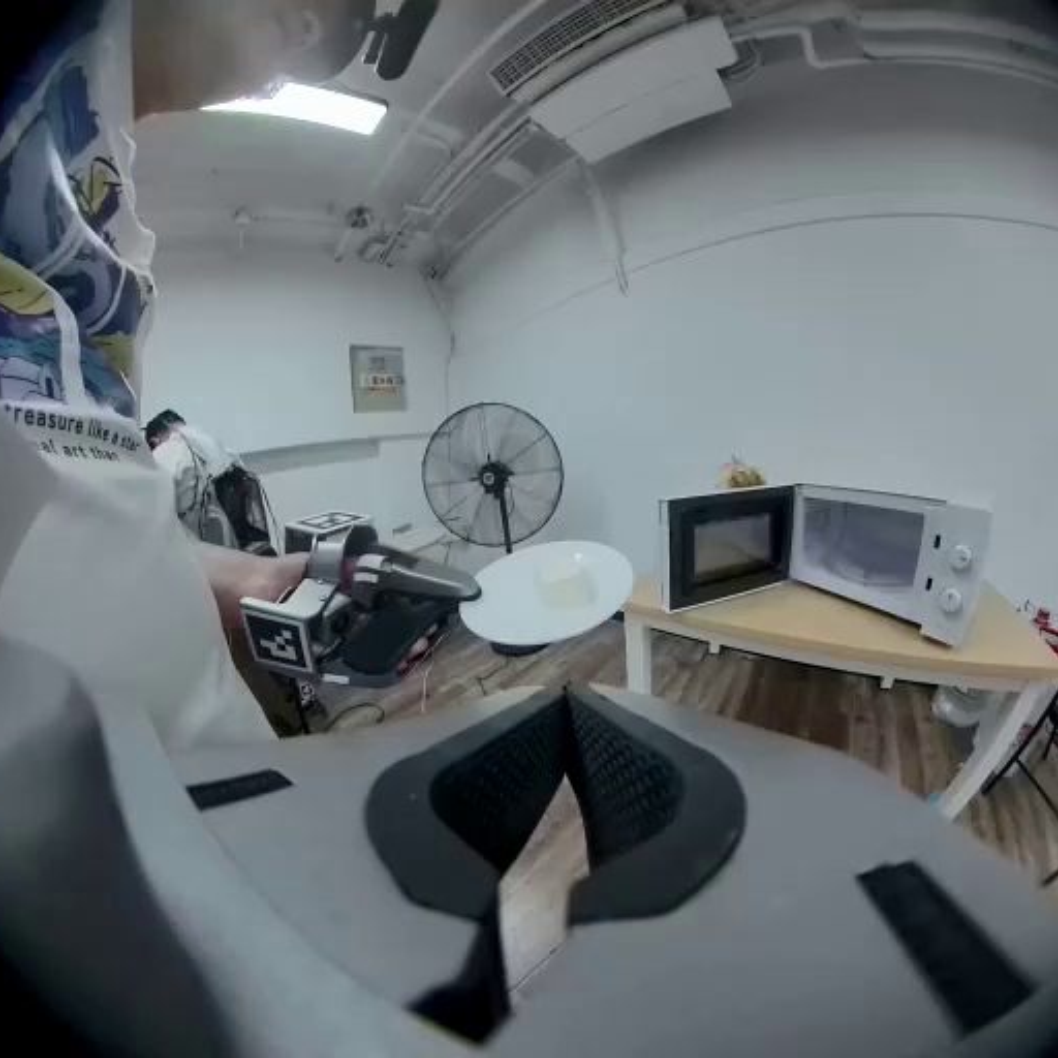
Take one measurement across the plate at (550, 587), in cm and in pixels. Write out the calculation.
Real size ≈ 14.2 cm
Edges: (461, 607), (633, 580)
Apparent size = √((633 - 461)² + (607 - 580)²) = 174 px
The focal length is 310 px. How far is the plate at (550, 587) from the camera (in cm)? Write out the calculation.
Depth = focal length × real size / apparent size = 310 × 14.2 / 174 = 25.3 cm
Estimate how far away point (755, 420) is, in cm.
121.5
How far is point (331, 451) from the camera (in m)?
1.97
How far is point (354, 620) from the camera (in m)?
0.21
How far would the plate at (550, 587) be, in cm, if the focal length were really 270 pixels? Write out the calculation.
Depth = focal length × real size / apparent size = 270 × 14.2 / 174 = 22.0 cm
